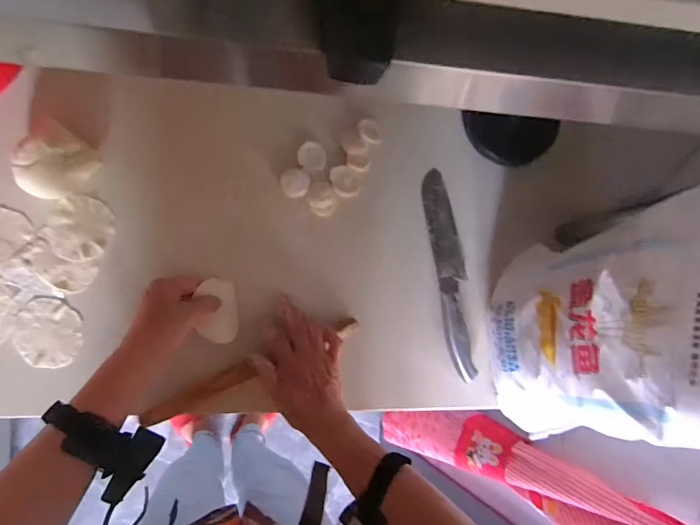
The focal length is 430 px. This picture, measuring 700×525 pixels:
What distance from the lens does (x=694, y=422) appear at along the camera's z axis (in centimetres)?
35.7

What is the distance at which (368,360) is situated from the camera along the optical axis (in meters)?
0.611

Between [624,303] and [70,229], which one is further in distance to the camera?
[70,229]

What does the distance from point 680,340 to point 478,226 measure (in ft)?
1.051

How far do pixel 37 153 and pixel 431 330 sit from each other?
0.544m

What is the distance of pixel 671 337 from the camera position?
375mm

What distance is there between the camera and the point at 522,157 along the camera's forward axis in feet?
2.440

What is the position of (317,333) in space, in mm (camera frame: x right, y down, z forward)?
(-45, 92, 533)

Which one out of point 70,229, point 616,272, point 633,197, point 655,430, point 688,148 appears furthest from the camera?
point 633,197

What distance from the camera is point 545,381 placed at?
508 mm

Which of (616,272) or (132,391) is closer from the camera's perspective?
(132,391)

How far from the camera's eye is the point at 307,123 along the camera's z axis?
594 millimetres

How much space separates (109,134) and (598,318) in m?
0.591

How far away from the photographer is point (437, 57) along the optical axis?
0.624 m

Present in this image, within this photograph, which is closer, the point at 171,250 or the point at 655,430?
the point at 655,430

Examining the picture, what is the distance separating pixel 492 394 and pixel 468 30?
0.490m

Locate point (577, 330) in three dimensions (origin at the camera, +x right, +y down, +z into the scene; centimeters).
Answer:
(22.6, 7.2, 46.8)

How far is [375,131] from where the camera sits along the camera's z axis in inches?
23.70

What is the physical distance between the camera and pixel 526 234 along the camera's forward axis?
765 millimetres

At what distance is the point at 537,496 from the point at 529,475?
0.050 metres

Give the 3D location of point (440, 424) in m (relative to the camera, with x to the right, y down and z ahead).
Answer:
(0.192, 0.362, 0.954)

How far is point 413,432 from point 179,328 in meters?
0.716

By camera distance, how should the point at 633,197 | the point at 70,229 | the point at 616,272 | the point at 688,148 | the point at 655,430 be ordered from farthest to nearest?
1. the point at 633,197
2. the point at 688,148
3. the point at 70,229
4. the point at 616,272
5. the point at 655,430
